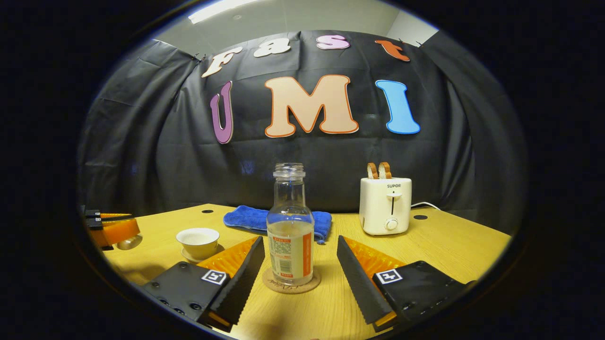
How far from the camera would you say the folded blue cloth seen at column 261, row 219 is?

45.5 centimeters

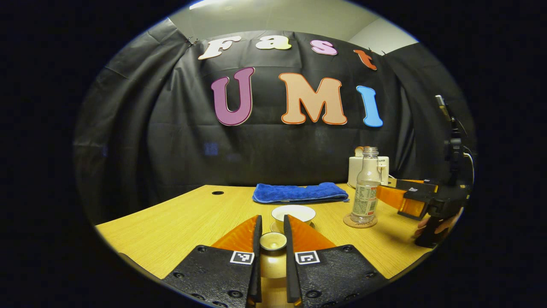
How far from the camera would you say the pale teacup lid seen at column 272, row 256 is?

7.1 centimeters

